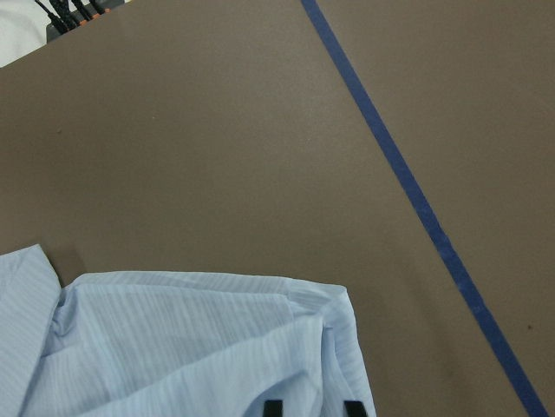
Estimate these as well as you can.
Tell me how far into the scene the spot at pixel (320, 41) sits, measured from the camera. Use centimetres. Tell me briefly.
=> The camera sees the spot at pixel (320, 41) at a depth of 30 centimetres.
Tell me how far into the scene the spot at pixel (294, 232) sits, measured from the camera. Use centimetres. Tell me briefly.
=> The camera sees the spot at pixel (294, 232) at a depth of 27 centimetres.
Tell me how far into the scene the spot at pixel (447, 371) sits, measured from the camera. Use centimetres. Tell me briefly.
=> The camera sees the spot at pixel (447, 371) at a depth of 24 centimetres.
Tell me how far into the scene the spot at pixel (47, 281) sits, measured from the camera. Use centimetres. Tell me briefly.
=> The camera sees the spot at pixel (47, 281) at a depth of 27 centimetres.
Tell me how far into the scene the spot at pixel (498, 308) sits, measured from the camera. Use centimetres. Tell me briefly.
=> The camera sees the spot at pixel (498, 308) at a depth of 24 centimetres.
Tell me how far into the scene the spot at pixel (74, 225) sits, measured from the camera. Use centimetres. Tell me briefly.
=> The camera sees the spot at pixel (74, 225) at a depth of 30 centimetres.
